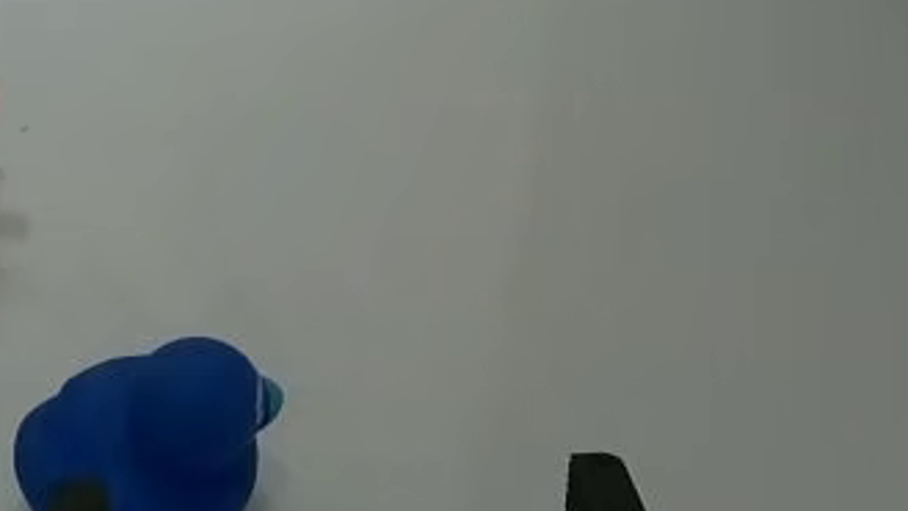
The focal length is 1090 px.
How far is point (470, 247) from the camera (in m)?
0.312
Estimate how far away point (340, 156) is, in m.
0.326
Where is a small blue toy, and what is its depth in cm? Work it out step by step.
Pixel: (147, 443)
Edges: (60, 390), (249, 493)
Apparent span = sqrt((249 - 60)**2 + (493 - 390)**2) = 215 px
Actual span ~ 4.3 cm
Distance from the camera = focal length * actual span / apparent span = 1090 * 4.3 / 215 = 21.8 cm
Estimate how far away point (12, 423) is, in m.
0.245
